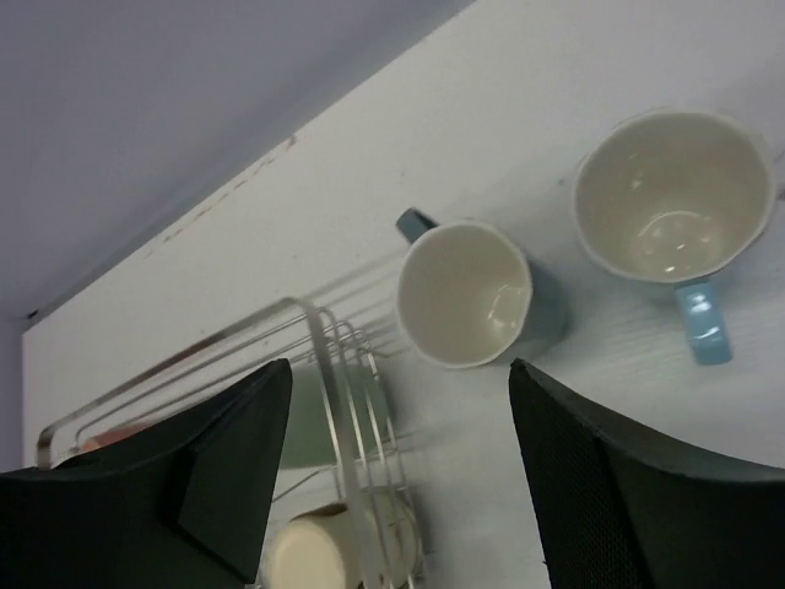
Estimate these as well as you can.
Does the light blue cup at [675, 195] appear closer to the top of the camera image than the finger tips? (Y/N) Y.
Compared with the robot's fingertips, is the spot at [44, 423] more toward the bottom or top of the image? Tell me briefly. The spot at [44, 423] is nearer the bottom of the image than the robot's fingertips.
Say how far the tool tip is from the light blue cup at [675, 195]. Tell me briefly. 217 mm in a straight line.
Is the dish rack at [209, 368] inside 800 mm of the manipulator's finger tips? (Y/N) Y
